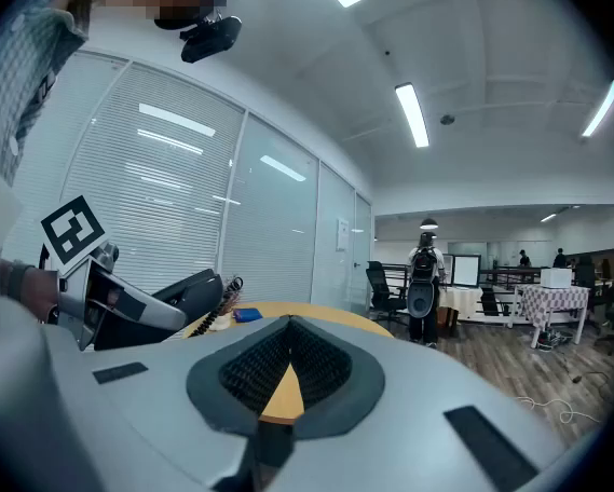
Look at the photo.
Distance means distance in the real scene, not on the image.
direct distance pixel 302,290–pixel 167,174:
1.6 meters
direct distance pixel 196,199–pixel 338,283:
2.0 meters
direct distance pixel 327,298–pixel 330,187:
1.5 meters
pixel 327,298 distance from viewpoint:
2.1 meters
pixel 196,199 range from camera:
0.9 meters
